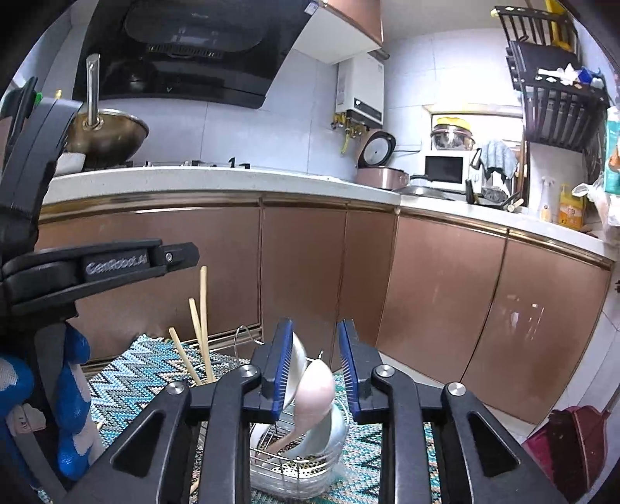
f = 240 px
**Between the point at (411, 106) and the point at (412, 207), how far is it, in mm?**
roughly 971mm

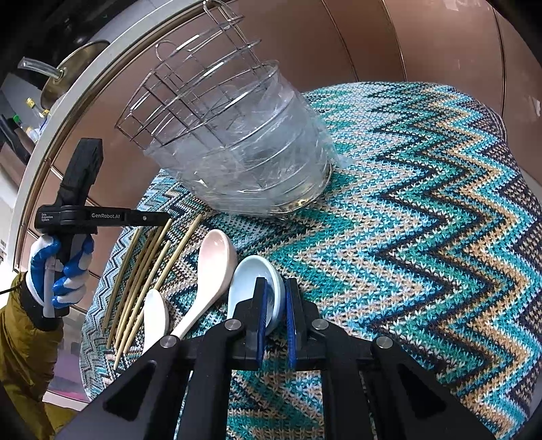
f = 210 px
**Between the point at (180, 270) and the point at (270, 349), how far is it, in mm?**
roughly 128mm

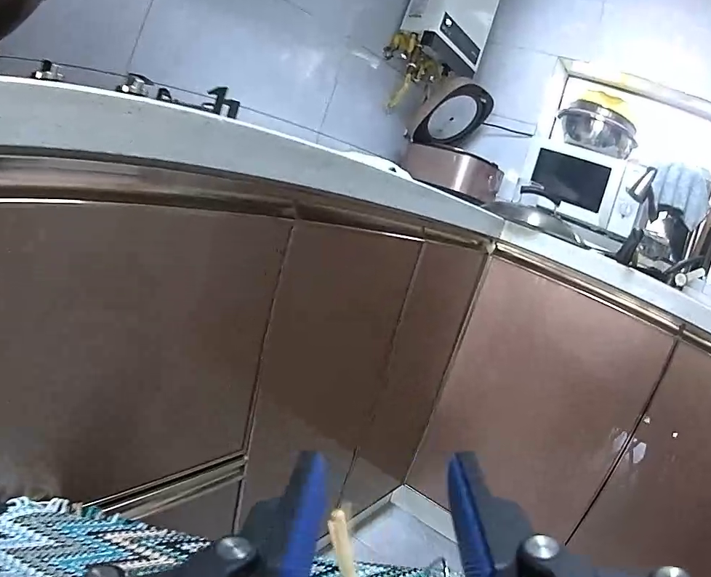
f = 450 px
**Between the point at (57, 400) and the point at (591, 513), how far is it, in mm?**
roughly 998mm

